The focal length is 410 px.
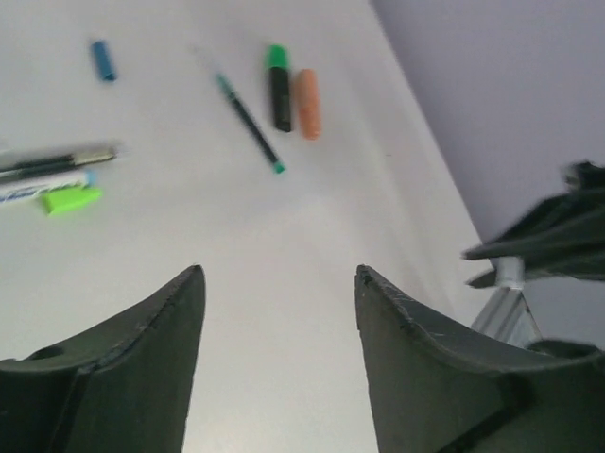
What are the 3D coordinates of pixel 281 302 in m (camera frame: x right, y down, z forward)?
(-0.020, 0.069, 0.370)

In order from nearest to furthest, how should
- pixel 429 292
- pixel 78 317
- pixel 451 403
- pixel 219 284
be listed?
pixel 451 403 → pixel 78 317 → pixel 219 284 → pixel 429 292

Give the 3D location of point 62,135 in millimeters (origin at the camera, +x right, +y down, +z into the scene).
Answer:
(-171, -65, 280)

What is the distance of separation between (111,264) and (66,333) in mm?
53

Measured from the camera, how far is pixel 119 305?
0.27m

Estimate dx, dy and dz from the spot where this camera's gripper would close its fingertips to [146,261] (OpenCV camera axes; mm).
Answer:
(-107, 8, 145)

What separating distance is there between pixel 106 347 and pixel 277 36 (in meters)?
0.49

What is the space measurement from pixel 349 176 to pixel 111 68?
291 mm

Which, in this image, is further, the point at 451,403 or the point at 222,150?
the point at 222,150

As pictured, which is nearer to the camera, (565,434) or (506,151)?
(565,434)

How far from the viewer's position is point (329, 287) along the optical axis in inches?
16.51

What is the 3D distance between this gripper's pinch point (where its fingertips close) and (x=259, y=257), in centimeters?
22.2

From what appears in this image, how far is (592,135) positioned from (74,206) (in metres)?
0.71

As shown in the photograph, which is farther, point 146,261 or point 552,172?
point 552,172

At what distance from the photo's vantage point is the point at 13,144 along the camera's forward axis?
0.26m

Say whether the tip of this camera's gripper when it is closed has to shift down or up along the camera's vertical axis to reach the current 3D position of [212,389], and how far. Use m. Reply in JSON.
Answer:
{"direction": "down", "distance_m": 0.103}

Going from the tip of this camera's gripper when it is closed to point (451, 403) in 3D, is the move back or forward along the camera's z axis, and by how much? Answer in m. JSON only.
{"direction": "back", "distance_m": 0.084}

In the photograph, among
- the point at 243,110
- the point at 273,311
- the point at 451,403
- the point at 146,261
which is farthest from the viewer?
the point at 243,110

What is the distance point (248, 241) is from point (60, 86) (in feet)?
0.62

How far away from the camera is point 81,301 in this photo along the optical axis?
0.26 meters

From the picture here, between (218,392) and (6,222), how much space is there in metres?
0.18

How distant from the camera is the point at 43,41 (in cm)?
29.1

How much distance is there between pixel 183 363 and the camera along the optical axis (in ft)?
0.37

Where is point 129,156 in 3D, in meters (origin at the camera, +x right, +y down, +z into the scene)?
(-0.135, -0.055, 0.311)

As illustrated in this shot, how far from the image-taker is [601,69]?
603 millimetres

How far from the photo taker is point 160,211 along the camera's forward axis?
1.030ft

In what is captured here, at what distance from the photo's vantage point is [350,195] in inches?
19.45
